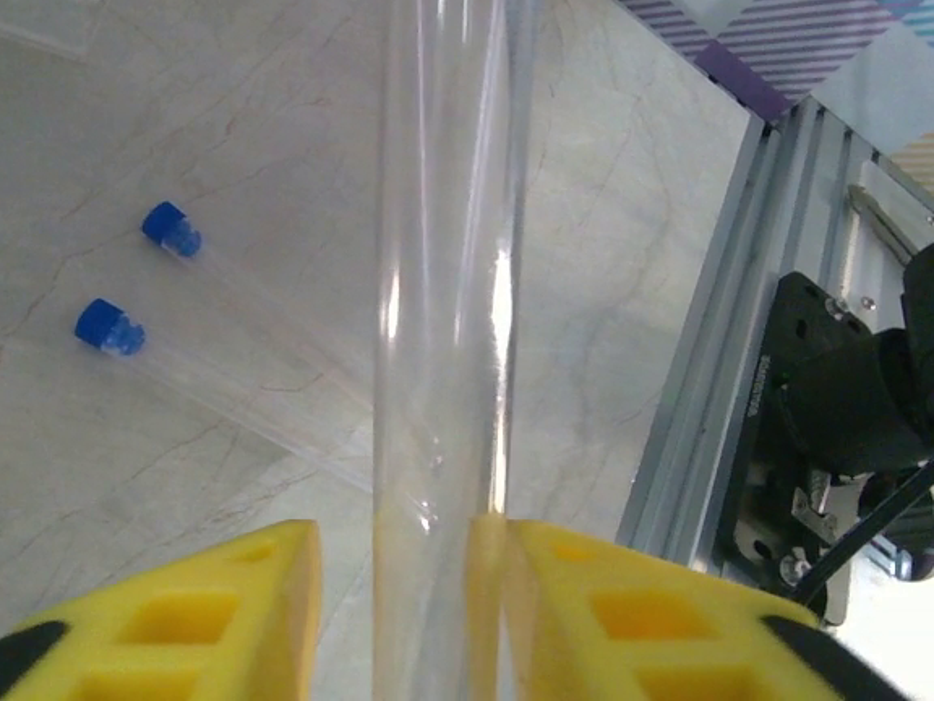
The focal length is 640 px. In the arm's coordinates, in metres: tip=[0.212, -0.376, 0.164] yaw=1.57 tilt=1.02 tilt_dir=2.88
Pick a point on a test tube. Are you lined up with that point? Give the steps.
Test tube: pixel (282, 417)
Where the gripper would land if it went straight down: (242, 618)
Gap right in the picture ≈ 0.007 m
Gap up in the picture ≈ 0.070 m
Picture right, in the arm's axes = (cos(yaw), sin(yaw)) = (cos(1.57), sin(1.57)) = (0.001, 1.000)
Picture up, in the arm's axes = (-sin(yaw), cos(yaw)) = (-1.000, 0.001)
Move = gap right · picture right + gap up · picture up = 0.007 · (0.001, 1.000) + 0.070 · (-1.000, 0.001) = (-0.070, 0.007) m
New position = tip + move = (0.212, -0.376) + (-0.070, 0.007) = (0.142, -0.369) m
Distance to move = √((-0.070)² + 0.007²) = 0.070 m
Lined up (within 0.02 m)? 0.070 ≥ 0.02, so no
